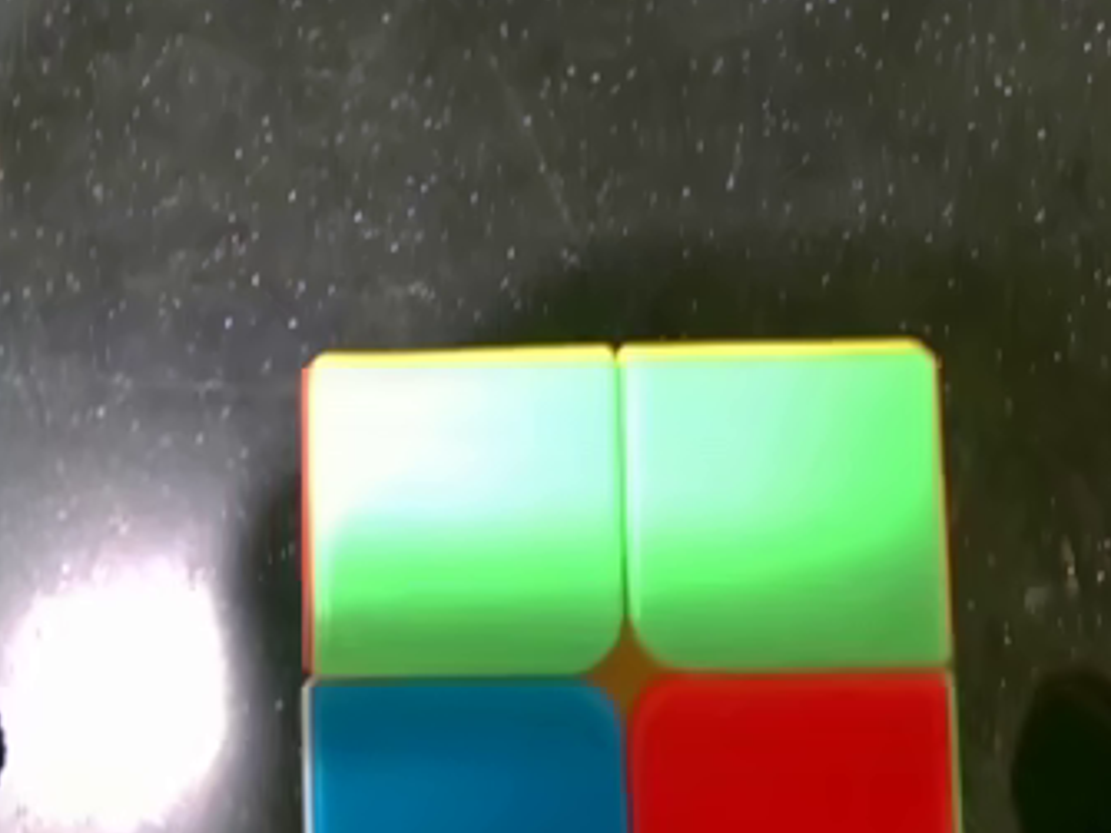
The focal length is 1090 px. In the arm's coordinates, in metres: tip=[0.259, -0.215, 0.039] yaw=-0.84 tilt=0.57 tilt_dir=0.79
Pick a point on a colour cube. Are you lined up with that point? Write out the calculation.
Colour cube: at (621, 628)
Spot straight below the gripper: (511, 672)
Gap right in the picture ≈ 0.009 m
Gap up in the picture ≈ 0.008 m
Picture right, in the arm's axes = (cos(yaw), sin(yaw)) = (cos(-0.84), sin(-0.84)) = (0.667, -0.745)
Picture up, in the arm's axes = (-sin(yaw), cos(yaw)) = (0.745, 0.667)
Move = gap right × picture right + gap up × picture up = 0.009 × (0.667, -0.745) + 0.008 × (0.745, 0.667) = (0.012, -0.001) m
New position = tip + move = (0.259, -0.215) + (0.012, -0.001) = (0.271, -0.216) m
Length of the move = √(0.012² + (-0.001)²) = 0.012 m
Lined up (within 0.02 m)? 0.012 < 0.02, so yes
